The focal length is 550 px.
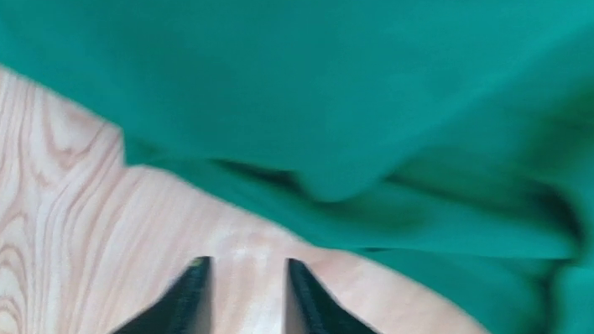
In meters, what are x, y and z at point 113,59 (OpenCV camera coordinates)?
(-0.057, -0.033, 0.168)

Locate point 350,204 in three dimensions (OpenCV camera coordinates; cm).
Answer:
(1.7, 1.2, 18.1)

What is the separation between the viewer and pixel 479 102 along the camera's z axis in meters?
0.168

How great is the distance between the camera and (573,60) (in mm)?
165

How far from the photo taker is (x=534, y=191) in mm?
177

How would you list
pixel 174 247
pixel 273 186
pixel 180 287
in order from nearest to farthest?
pixel 180 287 < pixel 273 186 < pixel 174 247

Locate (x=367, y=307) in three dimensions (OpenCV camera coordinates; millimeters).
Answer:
(27, 55, 211)

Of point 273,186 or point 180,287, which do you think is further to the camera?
point 273,186

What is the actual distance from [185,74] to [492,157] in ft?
0.321

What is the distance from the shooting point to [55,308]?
0.746 ft

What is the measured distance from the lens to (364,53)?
0.159m

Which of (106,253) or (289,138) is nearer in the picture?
(289,138)

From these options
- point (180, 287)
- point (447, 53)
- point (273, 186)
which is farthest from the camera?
point (273, 186)

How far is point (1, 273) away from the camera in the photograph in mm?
222

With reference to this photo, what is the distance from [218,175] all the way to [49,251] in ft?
0.290

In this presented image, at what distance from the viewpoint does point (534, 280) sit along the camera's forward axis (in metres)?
0.192

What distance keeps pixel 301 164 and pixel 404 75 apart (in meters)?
0.040

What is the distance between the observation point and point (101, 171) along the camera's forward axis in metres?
0.197

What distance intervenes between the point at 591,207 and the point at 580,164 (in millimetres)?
16

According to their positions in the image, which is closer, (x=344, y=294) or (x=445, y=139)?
(x=445, y=139)

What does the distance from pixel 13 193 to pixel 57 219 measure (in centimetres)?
1.9

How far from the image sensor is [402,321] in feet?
0.700

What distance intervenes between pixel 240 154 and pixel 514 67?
83 mm
